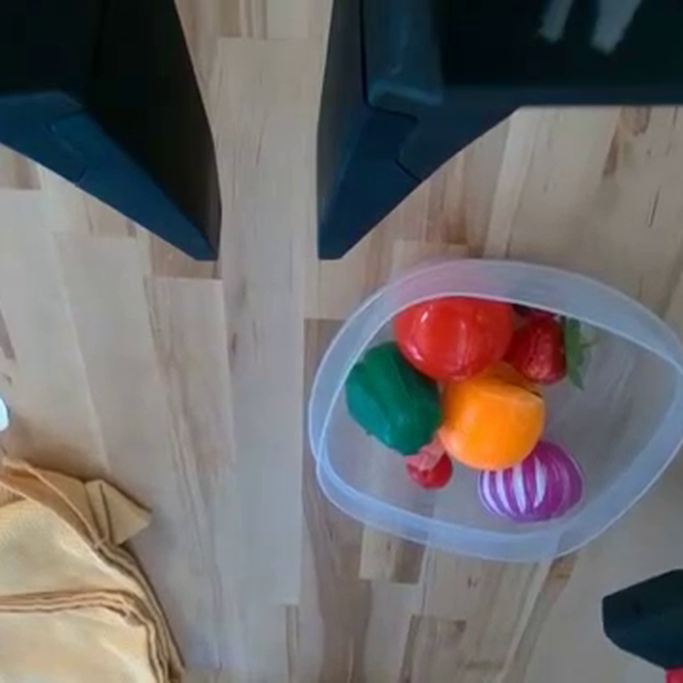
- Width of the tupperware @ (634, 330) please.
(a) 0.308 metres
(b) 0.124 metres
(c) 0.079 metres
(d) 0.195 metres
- (d)
